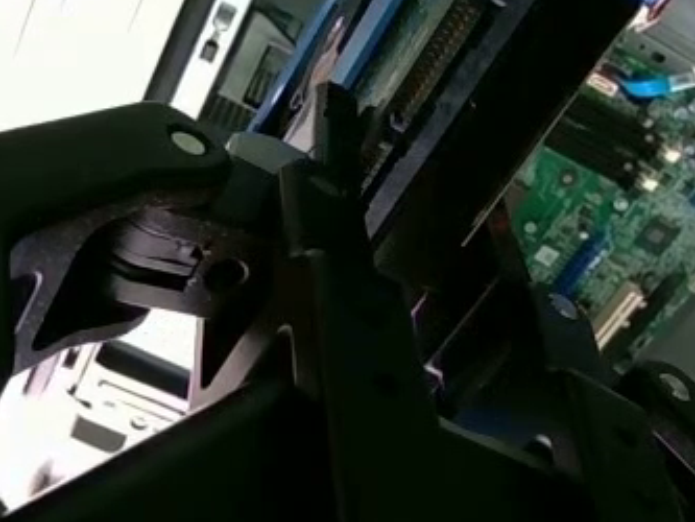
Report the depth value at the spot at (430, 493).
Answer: 3.0 in
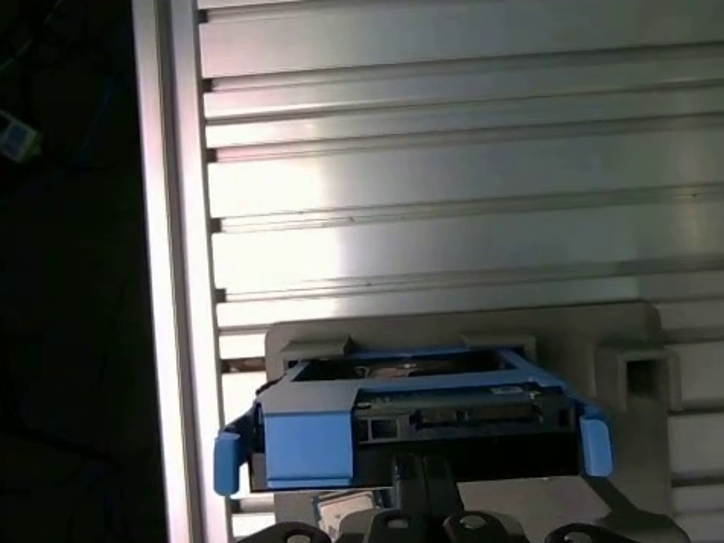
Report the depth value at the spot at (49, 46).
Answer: 46.7 in
